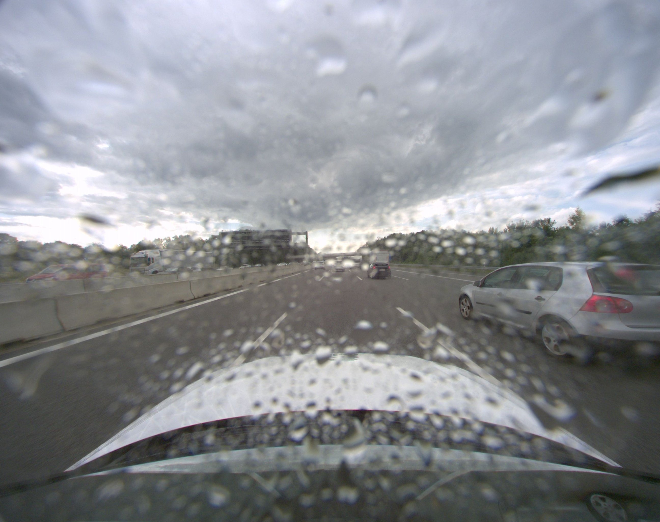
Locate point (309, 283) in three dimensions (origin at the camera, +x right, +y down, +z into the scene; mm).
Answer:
(-1772, 1670, 17567)

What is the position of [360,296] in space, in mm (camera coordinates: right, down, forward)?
(1121, 1598, 10778)

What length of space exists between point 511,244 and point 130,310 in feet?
172

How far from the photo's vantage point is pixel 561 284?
3778mm

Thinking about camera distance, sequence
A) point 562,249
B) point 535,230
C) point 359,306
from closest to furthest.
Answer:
point 359,306
point 562,249
point 535,230

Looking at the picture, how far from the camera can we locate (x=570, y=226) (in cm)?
2947

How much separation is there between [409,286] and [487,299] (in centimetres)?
910

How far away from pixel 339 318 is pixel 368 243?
3696 cm

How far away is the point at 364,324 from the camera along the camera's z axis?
6018 mm

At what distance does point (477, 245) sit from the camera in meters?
48.8

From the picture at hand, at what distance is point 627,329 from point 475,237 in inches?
2101

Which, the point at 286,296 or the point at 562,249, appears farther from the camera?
the point at 562,249

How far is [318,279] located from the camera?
2146 centimetres

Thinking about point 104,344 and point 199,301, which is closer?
point 104,344

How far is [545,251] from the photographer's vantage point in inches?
1253

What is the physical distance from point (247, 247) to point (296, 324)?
228 ft

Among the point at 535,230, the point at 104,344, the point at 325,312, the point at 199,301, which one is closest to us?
the point at 104,344

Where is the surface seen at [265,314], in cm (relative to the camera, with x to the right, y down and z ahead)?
(-203, 158, 722)

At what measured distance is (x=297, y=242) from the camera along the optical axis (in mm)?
69407

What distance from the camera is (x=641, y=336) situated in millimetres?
2673

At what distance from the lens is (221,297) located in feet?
35.5

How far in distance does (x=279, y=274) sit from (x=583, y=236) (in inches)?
1363

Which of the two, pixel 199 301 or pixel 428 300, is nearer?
pixel 428 300
